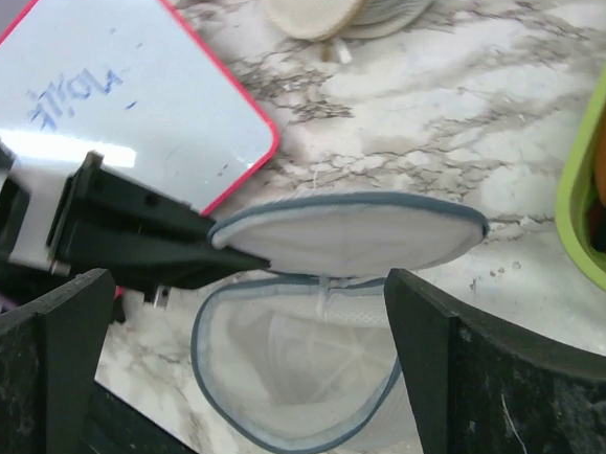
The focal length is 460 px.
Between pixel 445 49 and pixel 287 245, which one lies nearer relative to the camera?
pixel 287 245

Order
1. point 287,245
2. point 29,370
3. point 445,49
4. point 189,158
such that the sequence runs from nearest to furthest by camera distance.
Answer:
point 29,370 < point 287,245 < point 445,49 < point 189,158

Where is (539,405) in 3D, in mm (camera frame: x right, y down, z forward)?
(35, 26, 70)

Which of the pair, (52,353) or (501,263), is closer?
(52,353)

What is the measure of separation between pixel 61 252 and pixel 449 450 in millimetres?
220

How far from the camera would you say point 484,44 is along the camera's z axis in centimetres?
42.4

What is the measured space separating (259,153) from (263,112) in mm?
42

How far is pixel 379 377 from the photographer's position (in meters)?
0.398

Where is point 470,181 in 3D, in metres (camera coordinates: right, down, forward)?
(0.144, -0.040, 0.403)

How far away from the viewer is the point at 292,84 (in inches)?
19.83

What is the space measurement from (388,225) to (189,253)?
11.7 cm

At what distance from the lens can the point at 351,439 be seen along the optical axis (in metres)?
0.395

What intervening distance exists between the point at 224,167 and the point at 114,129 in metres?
0.128

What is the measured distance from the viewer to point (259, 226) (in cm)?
25.3

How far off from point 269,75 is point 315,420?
0.368m

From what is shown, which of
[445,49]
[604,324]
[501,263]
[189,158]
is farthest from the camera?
[189,158]

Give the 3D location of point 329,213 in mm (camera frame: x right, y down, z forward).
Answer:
(13, -7, 239)

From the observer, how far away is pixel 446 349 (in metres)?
0.103

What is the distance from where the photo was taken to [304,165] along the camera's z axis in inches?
18.70

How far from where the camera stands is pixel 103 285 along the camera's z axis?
13.5 cm

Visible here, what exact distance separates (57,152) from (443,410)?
19.62 inches

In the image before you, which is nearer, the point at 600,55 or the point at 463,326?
the point at 463,326

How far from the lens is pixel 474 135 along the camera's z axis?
0.410 metres
